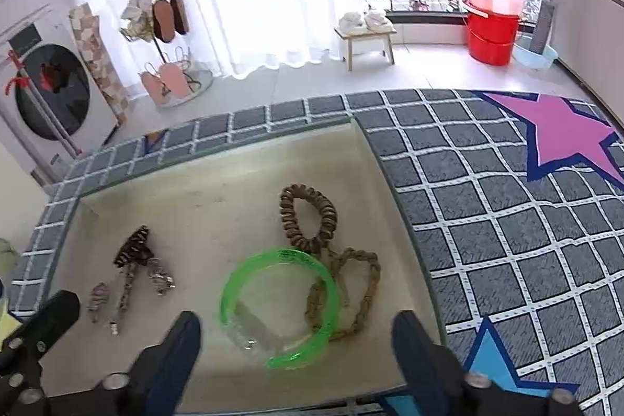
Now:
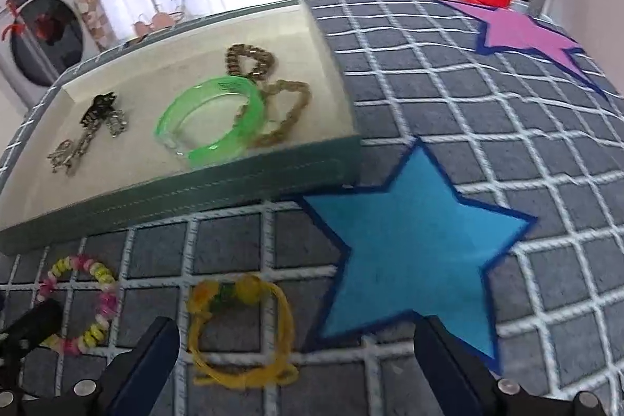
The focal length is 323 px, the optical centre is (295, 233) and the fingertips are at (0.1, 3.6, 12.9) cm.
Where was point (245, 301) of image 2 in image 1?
out of view
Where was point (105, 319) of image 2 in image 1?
out of view
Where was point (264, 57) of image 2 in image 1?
[326, 211]
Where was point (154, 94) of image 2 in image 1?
[198, 238]
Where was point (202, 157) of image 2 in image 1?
[283, 364]
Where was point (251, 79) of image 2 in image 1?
[317, 247]
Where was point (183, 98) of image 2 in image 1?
[242, 270]
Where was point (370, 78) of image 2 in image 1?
[436, 234]
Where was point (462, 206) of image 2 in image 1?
[520, 390]
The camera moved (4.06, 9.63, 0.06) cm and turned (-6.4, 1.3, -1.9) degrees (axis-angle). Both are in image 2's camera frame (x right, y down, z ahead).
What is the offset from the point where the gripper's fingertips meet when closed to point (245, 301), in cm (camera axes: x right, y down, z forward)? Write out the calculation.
Match in image 1: out of view, so can't triangulate
Depth ≈ 14.2 cm
Right of the camera ≈ -2.3 cm
Down from the camera ≈ 3.1 cm
Offset = (right, down, depth) - fingertips = (-2.3, 3.1, 14.2) - (0.1, 3.6, 12.9) = (-2.4, -0.5, 1.3) cm
Would closing now pinch that exact spot? maybe
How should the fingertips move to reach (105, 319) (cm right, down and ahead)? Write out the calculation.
Match in image 1: out of view, so can't triangulate
Depth ≈ 14.6 cm
Right of the camera ≈ -10.1 cm
Down from the camera ≈ 4.6 cm
Offset = (right, down, depth) - fingertips = (-10.1, 4.6, 14.6) - (0.1, 3.6, 12.9) = (-10.2, 1.0, 1.7) cm
Would closing now pinch that exact spot? no
